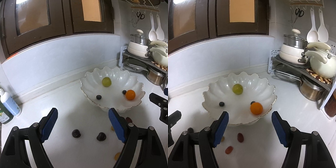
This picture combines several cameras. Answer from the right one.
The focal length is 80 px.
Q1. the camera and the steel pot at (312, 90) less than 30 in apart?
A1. yes

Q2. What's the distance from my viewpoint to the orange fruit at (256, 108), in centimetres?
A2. 26.9 cm

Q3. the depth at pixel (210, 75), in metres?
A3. 0.433 m

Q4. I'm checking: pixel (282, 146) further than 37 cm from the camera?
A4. no

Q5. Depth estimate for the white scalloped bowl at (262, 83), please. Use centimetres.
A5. 37.6 cm

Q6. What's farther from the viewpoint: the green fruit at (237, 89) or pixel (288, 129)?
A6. the green fruit at (237, 89)

